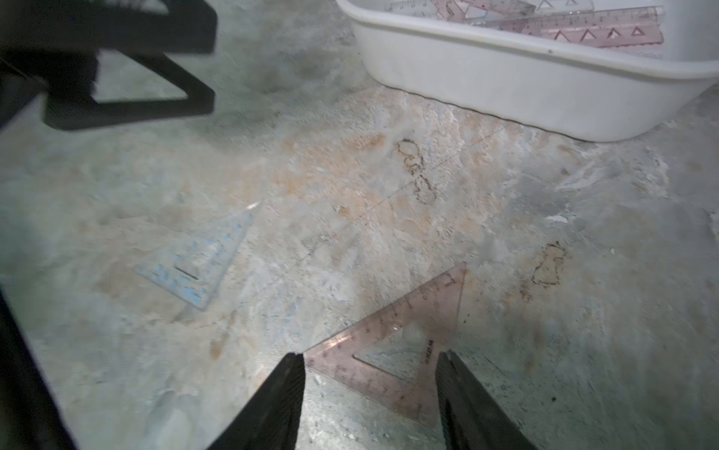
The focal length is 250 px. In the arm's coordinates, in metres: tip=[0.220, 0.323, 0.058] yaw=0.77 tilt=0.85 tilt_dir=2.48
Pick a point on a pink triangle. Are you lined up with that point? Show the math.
Pink triangle: at (392, 311)
Spot straight below the gripper: (381, 352)
Offset right in the picture: about 0.007 m
Offset up in the picture: about 0.021 m
Picture right, in the arm's axes = (cos(yaw), sin(yaw)) = (cos(0.77), sin(0.77)) = (0.718, 0.696)
Picture up, in the arm's axes = (-sin(yaw), cos(yaw)) = (-0.696, 0.718)
Move = offset right * picture right + offset up * picture up = 0.007 * (0.718, 0.696) + 0.021 * (-0.696, 0.718) = (-0.010, 0.020) m
Goal = tip + move = (0.220, 0.323) + (-0.010, 0.020) = (0.210, 0.343) m
Length of the move = sqrt((-0.010)^2 + 0.020^2) = 0.022 m
Lined up (within 0.02 m)? 0.022 >= 0.02, so no
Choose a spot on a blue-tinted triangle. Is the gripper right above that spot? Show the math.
Blue-tinted triangle: at (202, 261)
Spot straight below the gripper: (381, 352)
Offset right in the picture: about -0.137 m
Offset up in the picture: about 0.056 m
Picture right, in the arm's axes = (cos(yaw), sin(yaw)) = (cos(0.77), sin(0.77)) = (0.718, 0.696)
Picture up, in the arm's axes = (-sin(yaw), cos(yaw)) = (-0.696, 0.718)
Move = offset right * picture right + offset up * picture up = -0.137 * (0.718, 0.696) + 0.056 * (-0.696, 0.718) = (-0.137, -0.055) m
Goal = tip + move = (0.220, 0.323) + (-0.137, -0.055) = (0.083, 0.268) m
Length of the move = sqrt((-0.137)^2 + (-0.055)^2) = 0.148 m
Lined up (within 0.02 m)? 0.148 >= 0.02, so no
